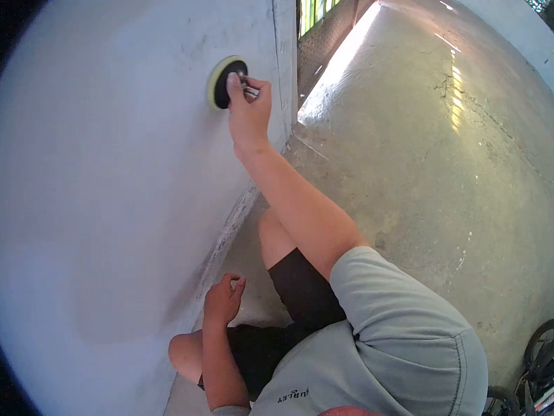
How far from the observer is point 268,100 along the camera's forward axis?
0.31m

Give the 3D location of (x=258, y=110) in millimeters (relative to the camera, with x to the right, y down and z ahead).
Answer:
(-30, -146, 297)

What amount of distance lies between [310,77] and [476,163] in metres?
0.93

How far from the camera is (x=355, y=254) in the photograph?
0.28 metres

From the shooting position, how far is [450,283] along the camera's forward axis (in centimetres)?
66.8

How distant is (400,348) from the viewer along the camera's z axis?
0.13 metres

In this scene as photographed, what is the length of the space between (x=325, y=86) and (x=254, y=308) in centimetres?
100.5

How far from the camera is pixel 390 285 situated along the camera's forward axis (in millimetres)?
206

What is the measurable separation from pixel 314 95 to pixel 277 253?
2.541 ft

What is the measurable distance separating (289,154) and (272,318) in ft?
2.07

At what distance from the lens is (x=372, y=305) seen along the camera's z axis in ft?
0.64

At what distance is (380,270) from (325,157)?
64.4 centimetres

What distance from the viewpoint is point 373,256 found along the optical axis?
26.4cm

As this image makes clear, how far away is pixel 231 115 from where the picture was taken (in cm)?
28.6

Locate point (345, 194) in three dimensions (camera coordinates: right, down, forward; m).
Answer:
(0.261, -0.053, 0.788)

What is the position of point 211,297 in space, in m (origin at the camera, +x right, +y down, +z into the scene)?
(-0.148, 0.194, 0.426)

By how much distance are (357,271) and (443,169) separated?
0.86 meters

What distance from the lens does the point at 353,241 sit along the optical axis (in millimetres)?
312
